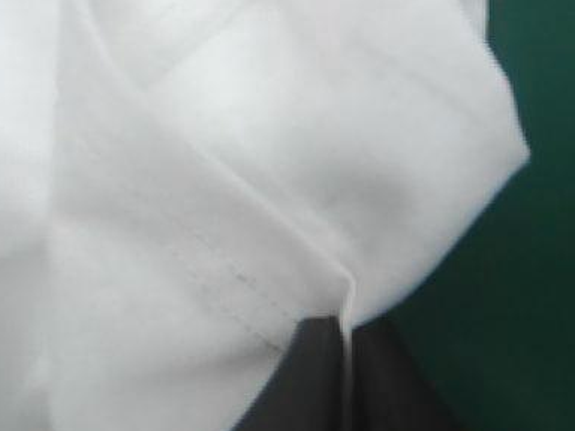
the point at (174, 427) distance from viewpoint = 130 mm
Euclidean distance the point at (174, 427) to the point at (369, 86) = 67 mm
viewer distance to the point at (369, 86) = 110 mm
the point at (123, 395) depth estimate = 130 mm
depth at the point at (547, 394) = 133 mm
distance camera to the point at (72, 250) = 127 mm
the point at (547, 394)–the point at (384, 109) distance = 62 mm
